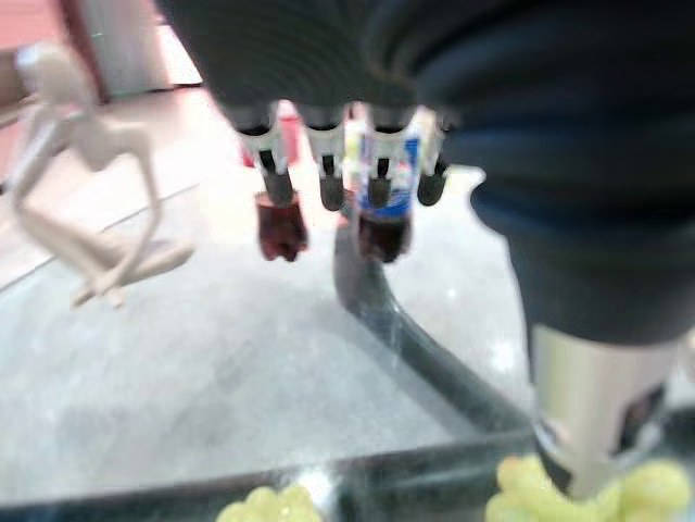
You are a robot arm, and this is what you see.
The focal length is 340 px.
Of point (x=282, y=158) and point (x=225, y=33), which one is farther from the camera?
point (x=282, y=158)

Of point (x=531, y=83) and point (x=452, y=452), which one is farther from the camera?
point (x=452, y=452)

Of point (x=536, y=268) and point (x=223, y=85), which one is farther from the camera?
point (x=223, y=85)

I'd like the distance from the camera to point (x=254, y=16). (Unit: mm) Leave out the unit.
63

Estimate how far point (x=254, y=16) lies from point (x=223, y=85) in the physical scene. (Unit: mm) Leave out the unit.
22

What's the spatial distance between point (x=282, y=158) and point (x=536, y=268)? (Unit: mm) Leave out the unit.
128

